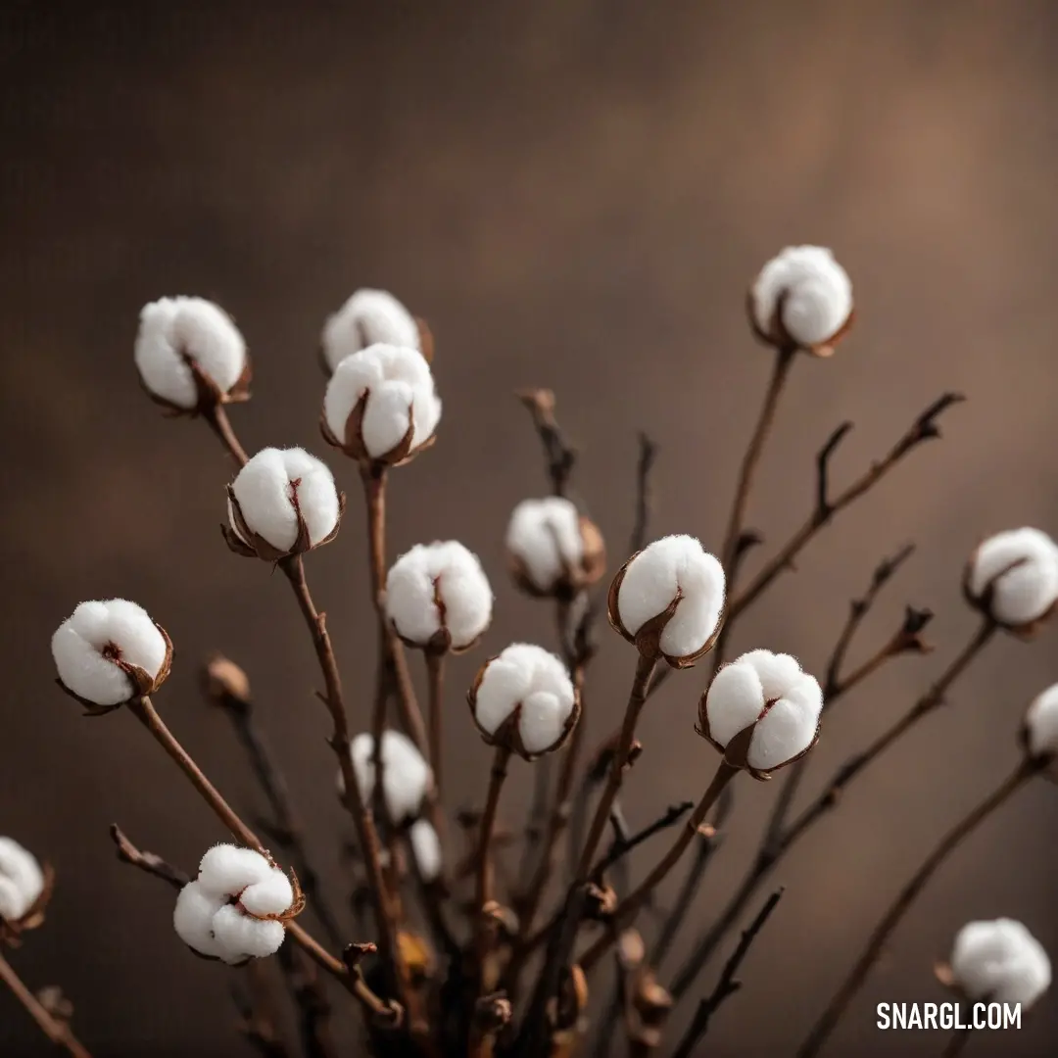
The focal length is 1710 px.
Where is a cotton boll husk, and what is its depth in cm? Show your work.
Pixel: (663, 590)
Edges: (653, 542), (692, 659)
Size in pixels = sqrt((692 - 653)^2 + (659 - 542)^2) = 123 px
Real size: about 4.0 cm
Distance from the camera = focal length * real size / size in pixels = 1710 * 4.0 / 123 = 55.6 cm
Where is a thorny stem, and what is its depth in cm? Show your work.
Pixel: (346, 761)
Edges: (295, 554), (400, 986)
Size in pixels = sqrt((400 - 295)^2 + (986 - 554)^2) = 445 px
Real size: about 16.6 cm
Distance from the camera = focal length * real size / size in pixels = 1710 * 16.6 / 445 = 63.8 cm
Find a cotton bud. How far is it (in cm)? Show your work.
Pixel: (762, 712)
Edges: (717, 748), (807, 673)
Size in pixels = sqrt((807 - 717)^2 + (748 - 673)^2) = 117 px
Real size: about 3.9 cm
Distance from the camera = focal length * real size / size in pixels = 1710 * 3.9 / 117 = 57.0 cm
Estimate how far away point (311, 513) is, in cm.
57.6
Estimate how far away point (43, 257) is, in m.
1.000
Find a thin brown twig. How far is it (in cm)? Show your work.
Pixel: (823, 807)
Edges: (674, 994), (991, 623)
Size in pixels = sqrt((991 - 674)^2 + (994 - 623)^2) = 488 px
Real size: about 21.2 cm
Distance from the camera = focal length * real size / size in pixels = 1710 * 21.2 / 488 = 74.3 cm
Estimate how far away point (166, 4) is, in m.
0.997
